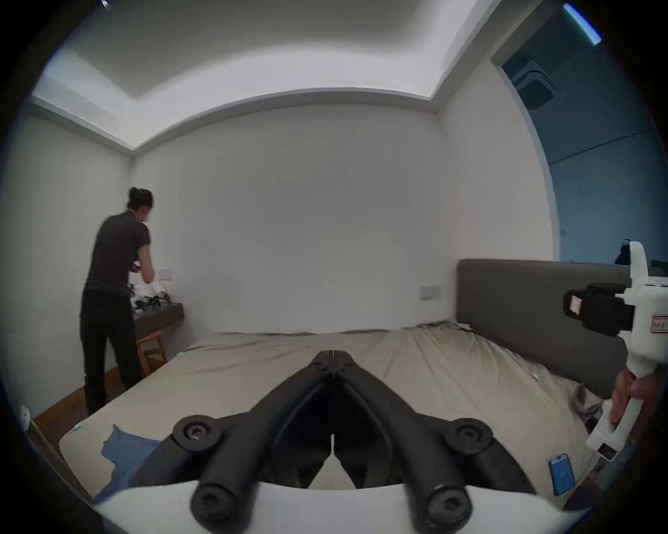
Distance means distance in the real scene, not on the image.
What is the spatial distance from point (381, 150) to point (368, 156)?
0.12m

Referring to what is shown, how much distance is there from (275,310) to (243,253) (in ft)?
1.57

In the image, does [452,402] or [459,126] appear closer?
[452,402]

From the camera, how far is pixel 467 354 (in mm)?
852

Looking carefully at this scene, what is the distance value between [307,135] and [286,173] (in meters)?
0.36

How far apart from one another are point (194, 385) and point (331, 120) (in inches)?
76.22

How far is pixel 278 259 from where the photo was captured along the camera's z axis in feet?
4.40

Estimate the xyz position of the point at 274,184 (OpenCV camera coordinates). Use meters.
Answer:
(-0.431, -0.604, 1.314)

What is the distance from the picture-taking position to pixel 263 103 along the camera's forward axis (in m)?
1.18

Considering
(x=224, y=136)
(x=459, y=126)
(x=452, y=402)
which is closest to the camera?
(x=452, y=402)

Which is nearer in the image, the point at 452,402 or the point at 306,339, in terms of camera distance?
the point at 452,402

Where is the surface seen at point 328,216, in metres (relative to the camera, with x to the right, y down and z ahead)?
(-0.041, -0.358, 1.336)

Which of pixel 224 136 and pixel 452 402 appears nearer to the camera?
pixel 452 402

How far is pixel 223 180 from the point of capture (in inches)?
51.14

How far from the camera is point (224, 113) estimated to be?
1.18 metres

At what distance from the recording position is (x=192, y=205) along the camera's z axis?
1.30 m

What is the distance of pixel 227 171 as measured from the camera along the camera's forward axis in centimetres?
129.6

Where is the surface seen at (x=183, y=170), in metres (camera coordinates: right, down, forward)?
(-1.330, -0.863, 1.278)

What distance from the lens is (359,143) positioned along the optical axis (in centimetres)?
131.2

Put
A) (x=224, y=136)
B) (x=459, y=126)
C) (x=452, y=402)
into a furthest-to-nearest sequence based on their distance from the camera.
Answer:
(x=224, y=136)
(x=459, y=126)
(x=452, y=402)

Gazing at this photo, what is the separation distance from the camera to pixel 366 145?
131.3 cm

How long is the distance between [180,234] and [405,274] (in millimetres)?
1819

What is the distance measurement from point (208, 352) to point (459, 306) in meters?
1.80
